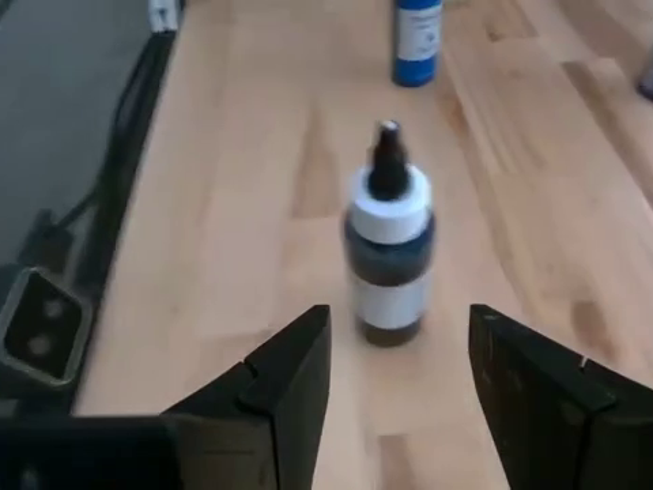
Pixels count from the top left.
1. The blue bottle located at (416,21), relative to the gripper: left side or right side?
right
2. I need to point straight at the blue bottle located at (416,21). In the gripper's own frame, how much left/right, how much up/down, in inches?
right by 1.0, up by 3.7
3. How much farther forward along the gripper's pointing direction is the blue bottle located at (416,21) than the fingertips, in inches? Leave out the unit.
9.2
